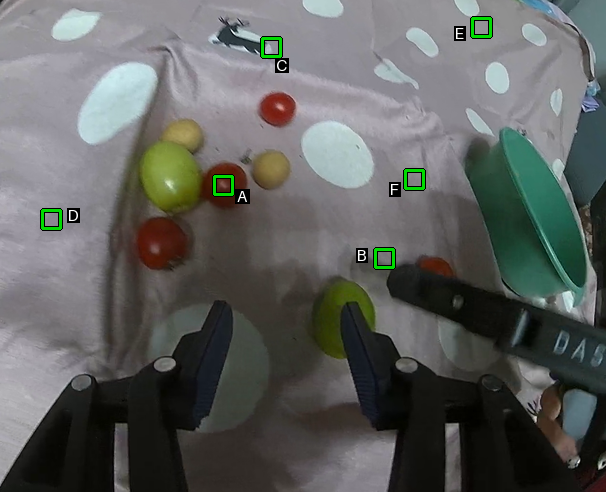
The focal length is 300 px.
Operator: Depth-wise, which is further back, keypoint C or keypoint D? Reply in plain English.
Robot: Keypoint C lies farther out.
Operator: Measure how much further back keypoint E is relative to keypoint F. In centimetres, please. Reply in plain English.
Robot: 14.6 centimetres farther.
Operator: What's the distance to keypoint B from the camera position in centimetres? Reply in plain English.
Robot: About 20.9 centimetres.
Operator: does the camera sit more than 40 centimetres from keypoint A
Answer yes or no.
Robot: No.
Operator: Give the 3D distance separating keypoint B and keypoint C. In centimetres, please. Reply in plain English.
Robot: 25.0 centimetres or so.
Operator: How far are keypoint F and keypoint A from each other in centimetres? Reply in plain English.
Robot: My estimate is 17.6 centimetres.
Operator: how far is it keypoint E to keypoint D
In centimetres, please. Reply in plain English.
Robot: Looks like 73.6 centimetres.
